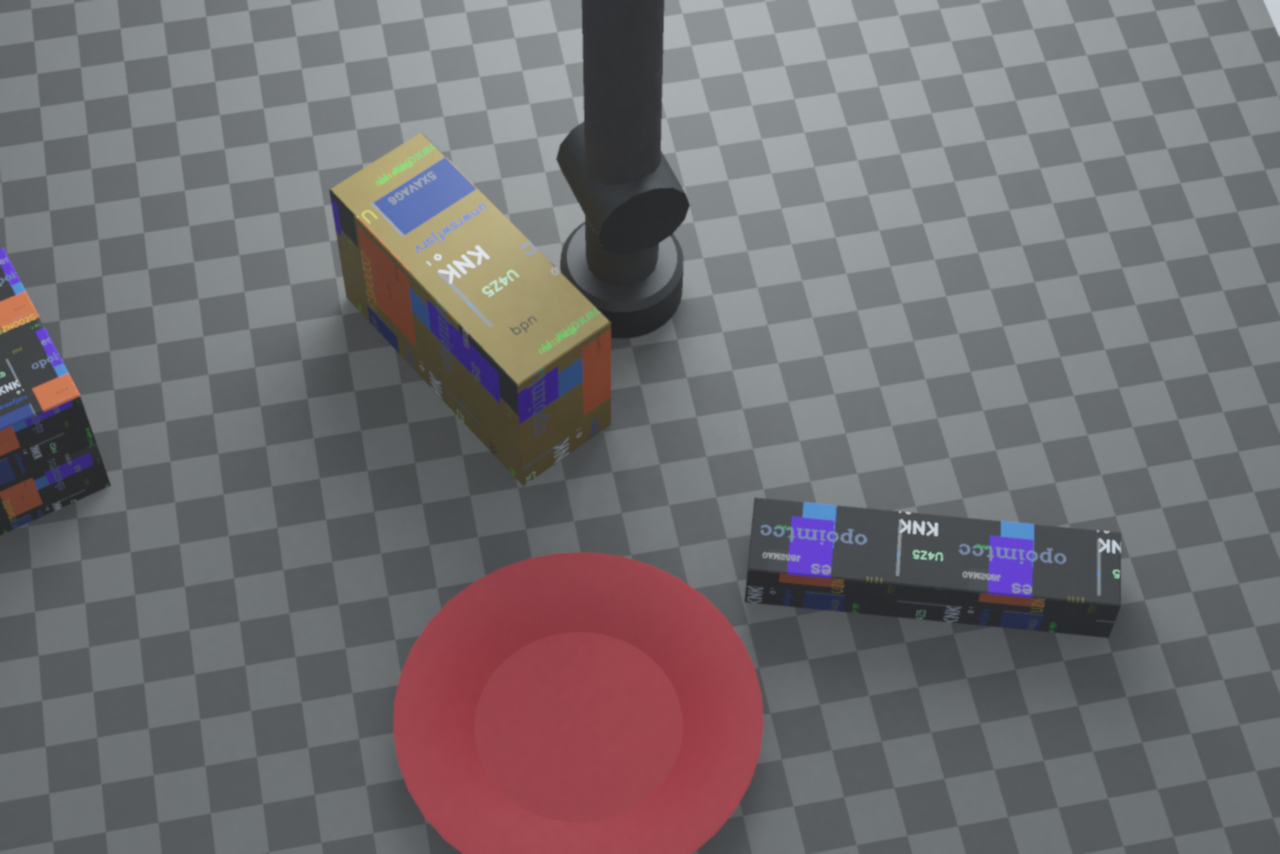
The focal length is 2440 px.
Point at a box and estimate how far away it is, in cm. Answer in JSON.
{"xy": [474, 307], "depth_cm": 129.4}
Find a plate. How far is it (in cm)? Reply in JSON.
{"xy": [578, 712], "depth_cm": 128.1}
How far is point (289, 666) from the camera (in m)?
1.30
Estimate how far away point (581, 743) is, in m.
1.27
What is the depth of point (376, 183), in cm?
133.7
